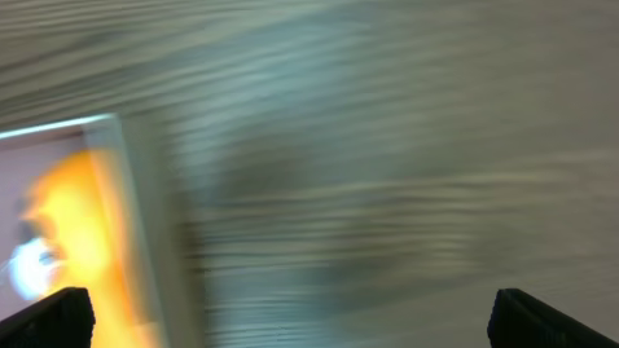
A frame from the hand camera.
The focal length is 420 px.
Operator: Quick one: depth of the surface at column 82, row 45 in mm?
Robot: 259
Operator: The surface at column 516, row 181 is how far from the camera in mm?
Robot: 296
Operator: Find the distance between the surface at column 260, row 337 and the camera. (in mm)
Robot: 290
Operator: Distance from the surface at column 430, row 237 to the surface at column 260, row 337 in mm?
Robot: 135
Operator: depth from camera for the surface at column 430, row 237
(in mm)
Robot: 294
